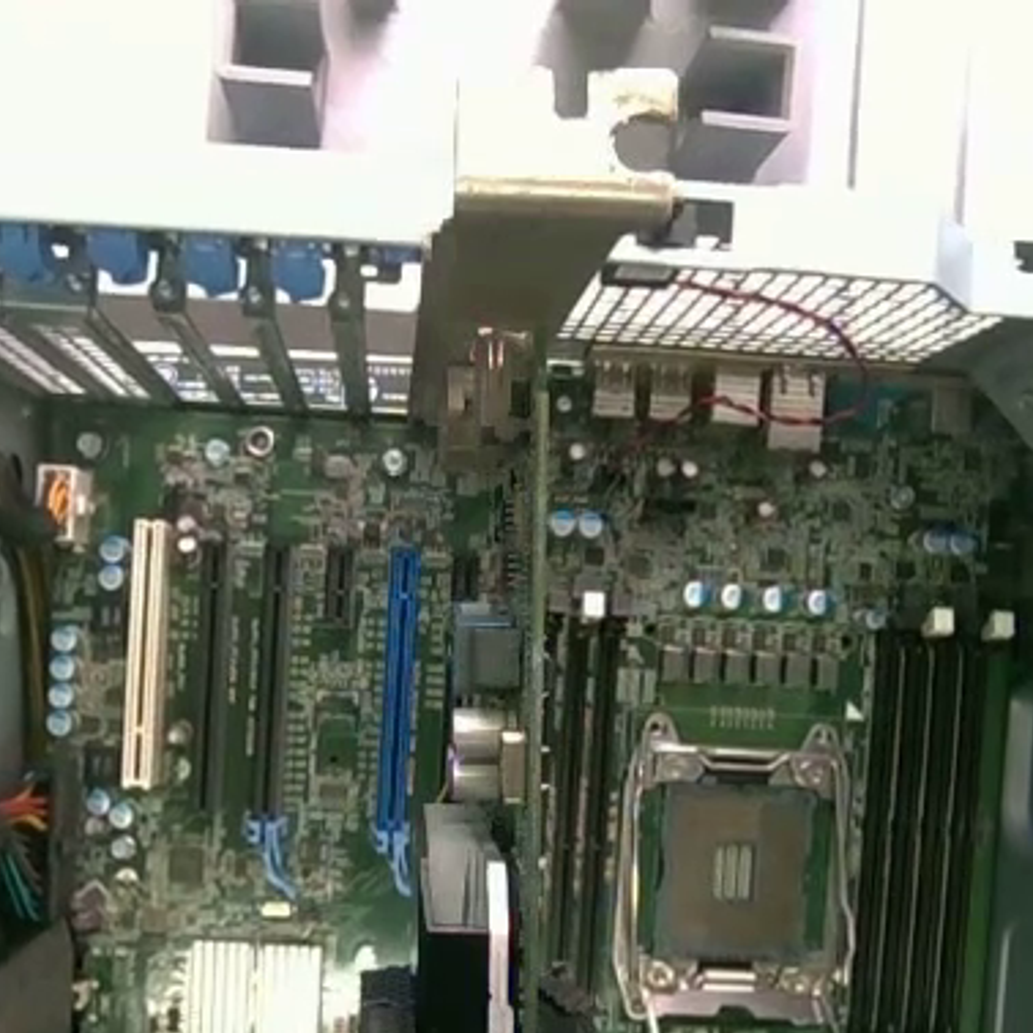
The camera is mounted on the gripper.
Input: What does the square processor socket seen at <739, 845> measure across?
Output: Maybe 4.9 cm.
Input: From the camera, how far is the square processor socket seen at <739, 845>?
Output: It's 36.1 cm away.
